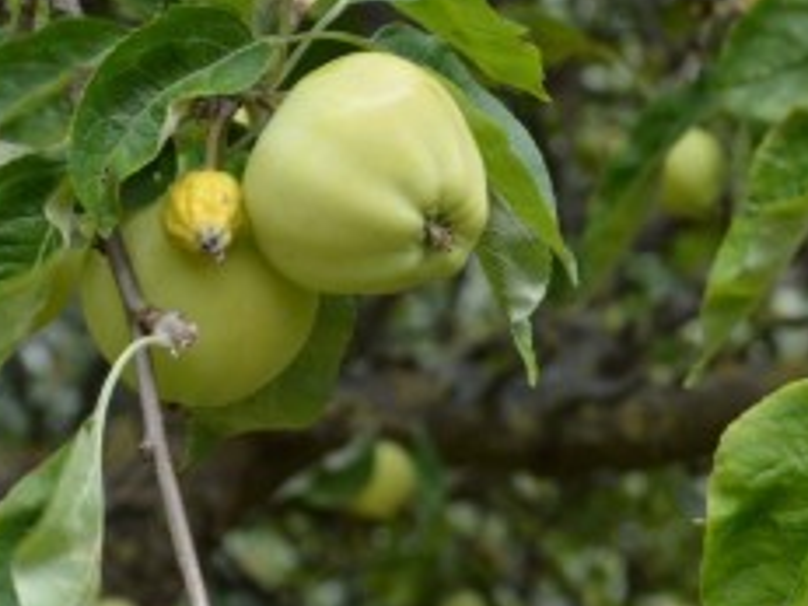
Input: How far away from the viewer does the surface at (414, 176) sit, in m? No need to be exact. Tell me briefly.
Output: Around 0.96 m.
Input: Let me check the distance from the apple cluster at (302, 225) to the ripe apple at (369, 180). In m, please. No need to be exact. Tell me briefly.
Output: About 0.02 m apart.
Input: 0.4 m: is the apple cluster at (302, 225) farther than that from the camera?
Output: Yes
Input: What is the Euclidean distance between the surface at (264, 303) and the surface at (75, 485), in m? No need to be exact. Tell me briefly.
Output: approx 0.10 m
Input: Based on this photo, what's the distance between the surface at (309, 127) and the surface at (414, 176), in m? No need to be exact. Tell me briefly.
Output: I'd say 0.03 m.
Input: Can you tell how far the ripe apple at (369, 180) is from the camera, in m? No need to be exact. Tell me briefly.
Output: 0.96 m, roughly.
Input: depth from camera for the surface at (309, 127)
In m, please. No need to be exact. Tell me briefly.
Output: Close to 0.96 m.
